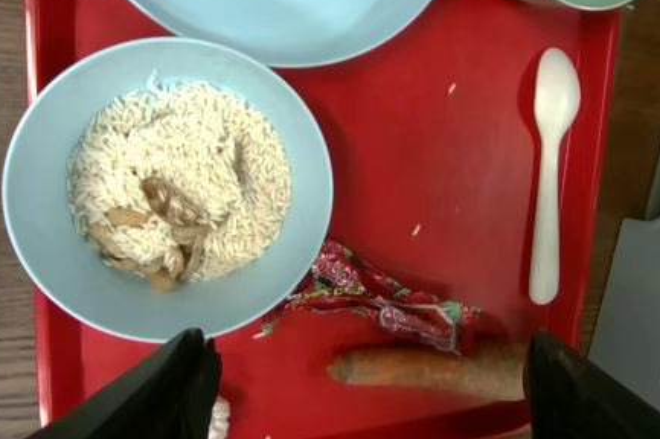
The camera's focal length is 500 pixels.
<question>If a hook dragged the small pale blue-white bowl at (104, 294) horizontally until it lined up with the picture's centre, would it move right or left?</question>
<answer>right</answer>
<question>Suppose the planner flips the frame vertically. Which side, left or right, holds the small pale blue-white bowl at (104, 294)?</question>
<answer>left</answer>
